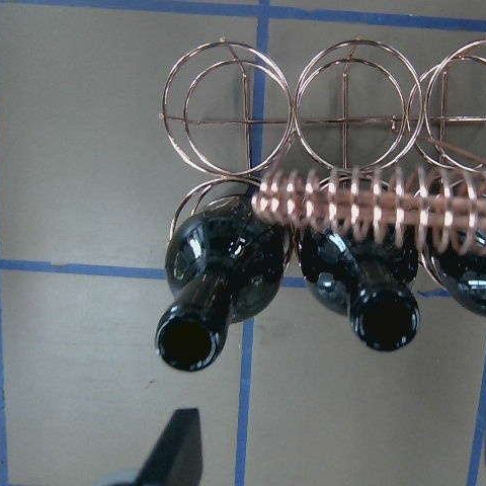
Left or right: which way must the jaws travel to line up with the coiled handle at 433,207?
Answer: My answer: right.
